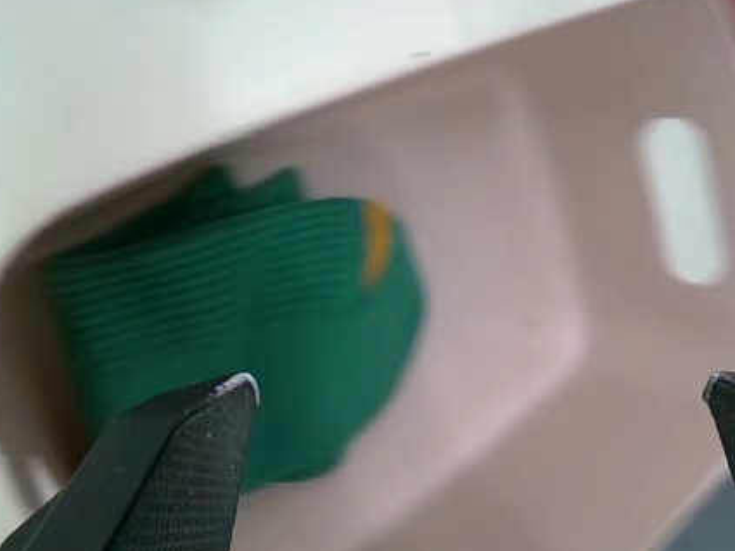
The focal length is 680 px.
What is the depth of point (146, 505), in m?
0.06
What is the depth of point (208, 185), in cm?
20.3
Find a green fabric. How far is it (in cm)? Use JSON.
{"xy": [229, 278], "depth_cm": 19.2}
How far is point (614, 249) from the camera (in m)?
0.28
